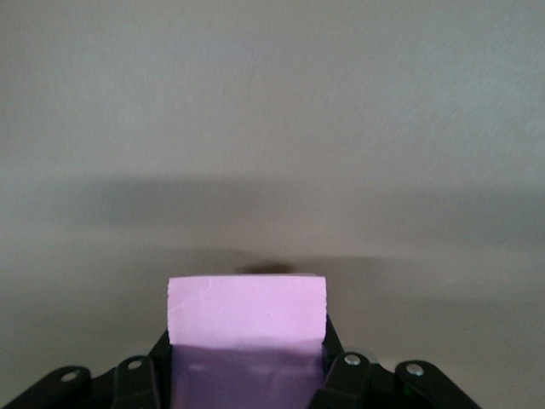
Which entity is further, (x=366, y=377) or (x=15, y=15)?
(x=15, y=15)

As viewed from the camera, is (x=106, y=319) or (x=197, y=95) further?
(x=106, y=319)

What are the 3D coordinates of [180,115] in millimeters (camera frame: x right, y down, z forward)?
(-57, -55, 199)

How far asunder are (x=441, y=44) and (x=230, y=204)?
14.8cm

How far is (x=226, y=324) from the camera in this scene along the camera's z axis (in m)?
0.13

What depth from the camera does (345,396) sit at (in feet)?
0.29

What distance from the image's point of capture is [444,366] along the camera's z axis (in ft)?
0.67

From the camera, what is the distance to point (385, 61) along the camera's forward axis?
18.0 centimetres

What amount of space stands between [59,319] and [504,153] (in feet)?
1.01

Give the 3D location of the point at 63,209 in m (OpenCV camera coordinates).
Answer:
(-0.141, 0.002, 0.219)

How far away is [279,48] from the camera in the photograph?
7.30 inches

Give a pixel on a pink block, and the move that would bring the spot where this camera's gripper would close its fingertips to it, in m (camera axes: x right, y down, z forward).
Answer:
(246,322), offset (0.000, -0.013, -0.033)

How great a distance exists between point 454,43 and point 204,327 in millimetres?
188

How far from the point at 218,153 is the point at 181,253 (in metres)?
0.07

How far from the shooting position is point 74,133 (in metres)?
0.21

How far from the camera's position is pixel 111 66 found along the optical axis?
198 millimetres

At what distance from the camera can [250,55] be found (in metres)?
0.19
